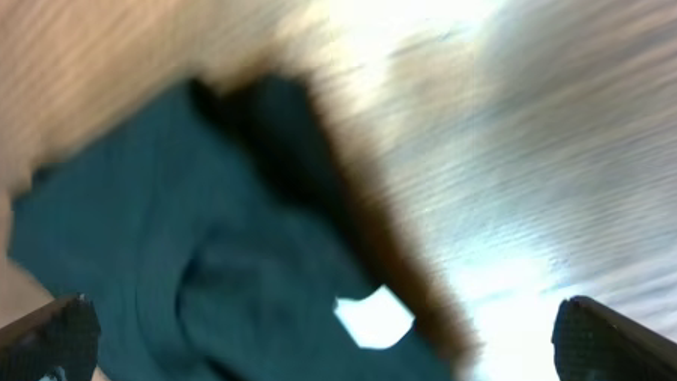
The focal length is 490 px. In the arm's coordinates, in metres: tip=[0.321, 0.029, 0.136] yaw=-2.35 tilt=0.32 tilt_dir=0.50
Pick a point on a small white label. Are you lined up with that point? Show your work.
Small white label: at (375, 318)
Going straight down, the gripper lands at: (423, 119)
Offset right in the picture ≈ -0.013 m
Offset up in the picture ≈ -0.094 m
Picture right, in the arm's axes = (cos(yaw), sin(yaw)) = (cos(-2.35), sin(-2.35)) = (-0.703, -0.711)
Picture up, in the arm's axes = (-sin(yaw), cos(yaw)) = (0.711, -0.703)
Move = offset right * picture right + offset up * picture up = -0.013 * (-0.703, -0.711) + (-0.094) * (0.711, -0.703) = (-0.058, 0.075) m
Target = tip + move = (0.321, 0.029) + (-0.058, 0.075) = (0.263, 0.104) m
Distance to move = sqrt((-0.058)^2 + 0.075^2) = 0.095 m
Lined up (within 0.02 m)? 0.095 >= 0.02, so no
